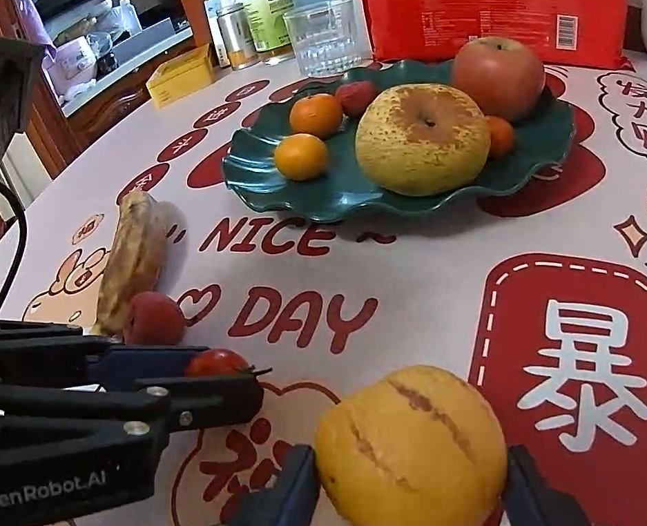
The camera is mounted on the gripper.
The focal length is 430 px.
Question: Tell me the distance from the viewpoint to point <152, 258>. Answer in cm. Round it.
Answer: Roughly 24 centimetres.

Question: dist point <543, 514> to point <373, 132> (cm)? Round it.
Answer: I'd say 19 centimetres.

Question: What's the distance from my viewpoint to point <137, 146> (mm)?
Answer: About 495 millimetres from the camera.

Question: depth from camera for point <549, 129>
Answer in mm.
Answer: That's 234 millimetres.

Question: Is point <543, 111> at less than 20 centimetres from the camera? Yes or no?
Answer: no

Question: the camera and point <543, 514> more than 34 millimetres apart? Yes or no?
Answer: yes

